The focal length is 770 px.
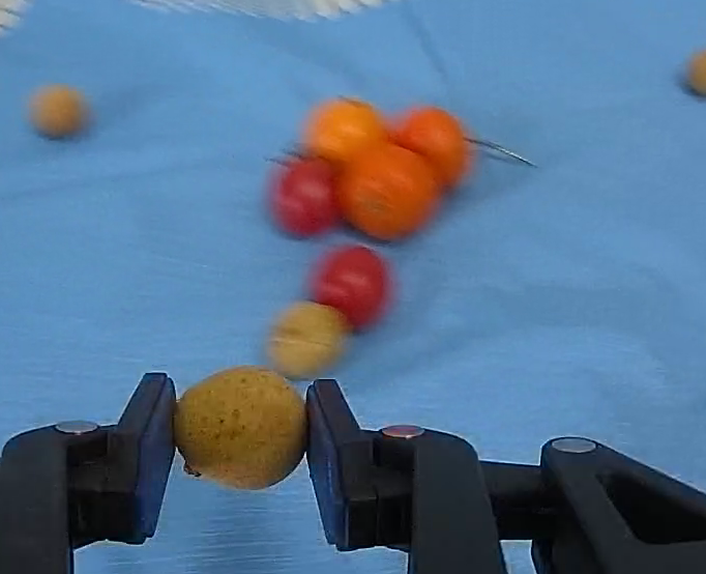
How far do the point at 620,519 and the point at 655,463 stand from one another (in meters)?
0.17

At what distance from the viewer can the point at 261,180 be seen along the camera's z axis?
337 mm

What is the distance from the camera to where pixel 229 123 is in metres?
0.36

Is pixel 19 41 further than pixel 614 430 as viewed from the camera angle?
Yes

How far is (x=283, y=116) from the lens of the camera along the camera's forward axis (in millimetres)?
365

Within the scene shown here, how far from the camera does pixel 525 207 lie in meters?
0.32

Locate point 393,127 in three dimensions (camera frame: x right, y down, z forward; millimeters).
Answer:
(18, -68, 329)

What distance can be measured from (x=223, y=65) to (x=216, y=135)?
0.06 meters

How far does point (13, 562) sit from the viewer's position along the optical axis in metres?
0.07

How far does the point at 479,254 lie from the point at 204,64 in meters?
0.19

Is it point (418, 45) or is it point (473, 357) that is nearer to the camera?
point (473, 357)

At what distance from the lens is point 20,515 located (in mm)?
74

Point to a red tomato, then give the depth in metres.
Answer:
(301, 194), 0.309 metres

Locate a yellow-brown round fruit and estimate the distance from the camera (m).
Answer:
[239,425], 0.130 m

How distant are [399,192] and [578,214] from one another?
0.08 metres

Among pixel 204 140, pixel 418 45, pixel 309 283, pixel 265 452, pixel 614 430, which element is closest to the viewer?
pixel 265 452

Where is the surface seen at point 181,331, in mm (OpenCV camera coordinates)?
(-63, 17, 283)

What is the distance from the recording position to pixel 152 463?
0.11 meters

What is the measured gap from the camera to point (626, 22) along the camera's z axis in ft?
1.37
